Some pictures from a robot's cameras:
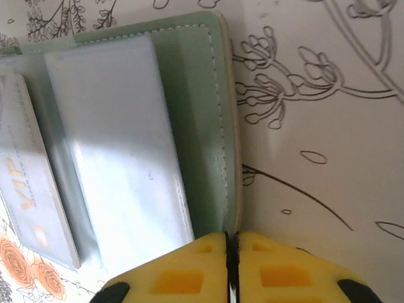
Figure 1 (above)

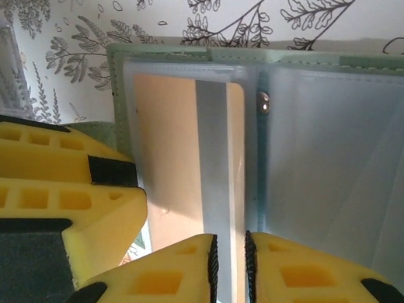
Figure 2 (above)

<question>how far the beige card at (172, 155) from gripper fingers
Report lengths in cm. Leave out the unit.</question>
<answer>3.9</answer>
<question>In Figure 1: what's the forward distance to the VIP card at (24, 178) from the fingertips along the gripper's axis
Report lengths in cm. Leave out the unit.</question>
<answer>3.8</answer>
